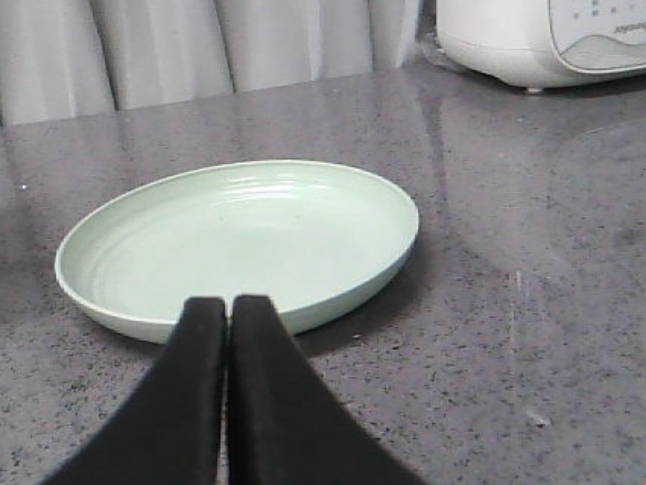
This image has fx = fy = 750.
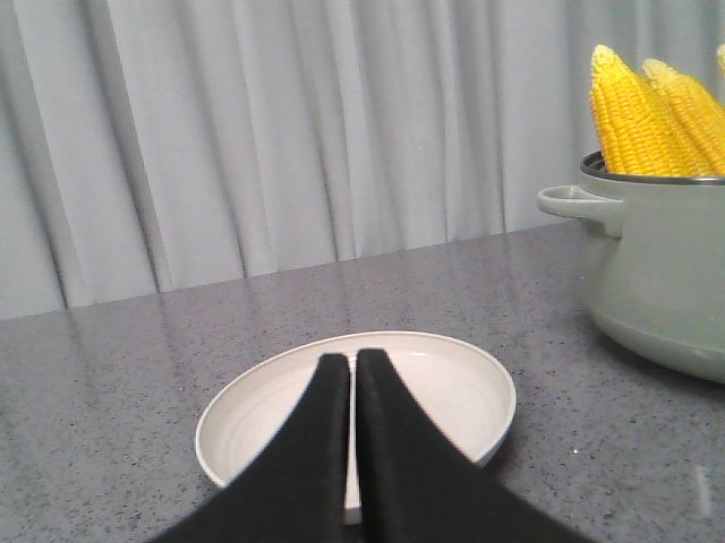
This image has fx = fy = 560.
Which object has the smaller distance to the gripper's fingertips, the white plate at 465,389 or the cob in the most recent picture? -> white plate
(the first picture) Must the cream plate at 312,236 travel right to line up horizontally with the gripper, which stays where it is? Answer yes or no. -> no
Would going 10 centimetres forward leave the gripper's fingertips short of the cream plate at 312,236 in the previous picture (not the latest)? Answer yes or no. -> yes
